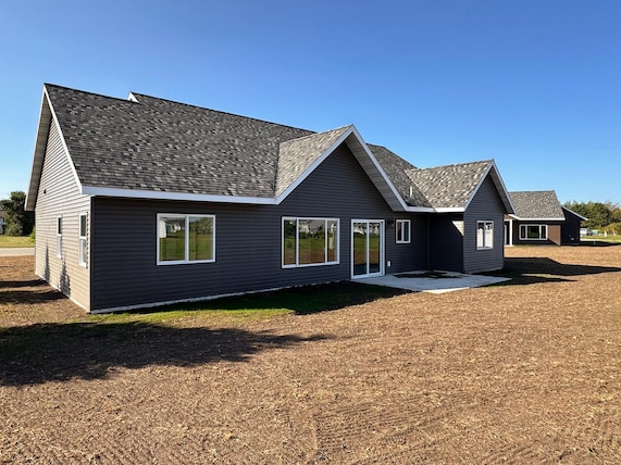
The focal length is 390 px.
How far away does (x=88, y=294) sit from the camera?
32.1ft

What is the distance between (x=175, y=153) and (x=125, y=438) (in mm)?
9755

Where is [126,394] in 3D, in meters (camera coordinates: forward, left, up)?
(4.93, 2.34, -2.07)

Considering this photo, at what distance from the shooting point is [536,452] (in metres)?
3.74

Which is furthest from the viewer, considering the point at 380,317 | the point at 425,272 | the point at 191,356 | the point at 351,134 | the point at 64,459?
the point at 425,272

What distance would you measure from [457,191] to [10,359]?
57.5 ft

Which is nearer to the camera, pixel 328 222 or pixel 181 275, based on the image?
pixel 181 275

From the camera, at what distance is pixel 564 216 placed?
44.2 m

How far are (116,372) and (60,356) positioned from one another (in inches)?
58.0

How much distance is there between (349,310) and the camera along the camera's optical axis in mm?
10515

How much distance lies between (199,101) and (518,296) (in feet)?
47.1

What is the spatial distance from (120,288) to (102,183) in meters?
2.77

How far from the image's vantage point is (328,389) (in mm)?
5215

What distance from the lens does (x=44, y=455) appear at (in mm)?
3509

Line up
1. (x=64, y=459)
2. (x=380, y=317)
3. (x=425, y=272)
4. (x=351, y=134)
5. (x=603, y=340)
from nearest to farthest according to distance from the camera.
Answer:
1. (x=64, y=459)
2. (x=603, y=340)
3. (x=380, y=317)
4. (x=351, y=134)
5. (x=425, y=272)

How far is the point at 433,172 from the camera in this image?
69.4ft

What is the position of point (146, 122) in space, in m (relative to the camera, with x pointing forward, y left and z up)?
(13.01, 5.56, 3.74)

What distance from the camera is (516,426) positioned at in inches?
167

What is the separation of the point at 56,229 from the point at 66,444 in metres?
12.4

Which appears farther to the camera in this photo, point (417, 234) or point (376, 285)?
point (417, 234)

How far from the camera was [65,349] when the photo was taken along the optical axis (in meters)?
6.90

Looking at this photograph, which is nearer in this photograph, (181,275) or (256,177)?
(181,275)

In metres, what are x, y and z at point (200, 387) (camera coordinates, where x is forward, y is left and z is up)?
(5.22, 1.47, -2.07)
